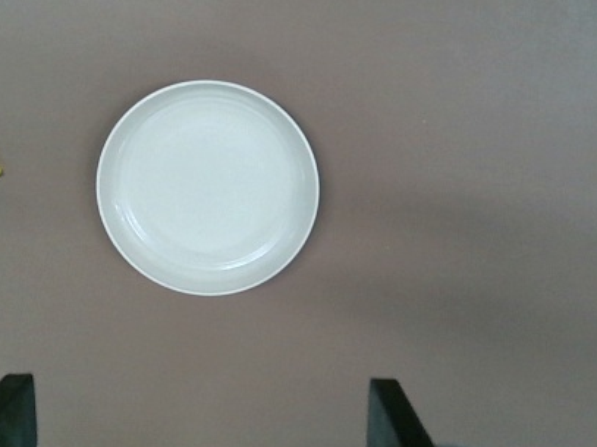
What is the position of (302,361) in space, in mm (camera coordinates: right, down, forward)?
(3, 138, 584)

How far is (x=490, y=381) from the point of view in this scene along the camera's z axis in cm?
60.1

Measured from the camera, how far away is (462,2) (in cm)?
48.8

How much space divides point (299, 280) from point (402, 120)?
17.9cm

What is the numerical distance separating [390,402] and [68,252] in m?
0.469

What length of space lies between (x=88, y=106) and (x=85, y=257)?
0.483ft

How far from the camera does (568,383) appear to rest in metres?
0.606

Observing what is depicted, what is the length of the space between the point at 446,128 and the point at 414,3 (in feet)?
0.372

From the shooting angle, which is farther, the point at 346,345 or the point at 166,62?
the point at 346,345

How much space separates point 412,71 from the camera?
0.503 m

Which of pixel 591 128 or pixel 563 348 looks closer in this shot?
pixel 591 128

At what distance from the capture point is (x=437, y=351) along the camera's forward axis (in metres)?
0.588

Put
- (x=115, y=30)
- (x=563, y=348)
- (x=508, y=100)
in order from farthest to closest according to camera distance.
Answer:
(x=563, y=348) > (x=508, y=100) > (x=115, y=30)

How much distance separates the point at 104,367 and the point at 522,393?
42.5 centimetres

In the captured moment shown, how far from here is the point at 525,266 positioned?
1.855ft

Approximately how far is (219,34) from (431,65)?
0.189 metres

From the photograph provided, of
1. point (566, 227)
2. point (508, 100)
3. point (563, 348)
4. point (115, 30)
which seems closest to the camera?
point (115, 30)

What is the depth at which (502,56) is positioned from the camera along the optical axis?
0.504 meters

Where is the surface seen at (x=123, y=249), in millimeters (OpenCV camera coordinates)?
(-163, 24, 519)

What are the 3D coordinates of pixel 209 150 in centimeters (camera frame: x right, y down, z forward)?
(-8.2, -6.7, 50.8)

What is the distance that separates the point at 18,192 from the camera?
0.515 meters

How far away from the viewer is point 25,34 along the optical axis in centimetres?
47.2

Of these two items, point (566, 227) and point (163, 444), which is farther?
point (163, 444)
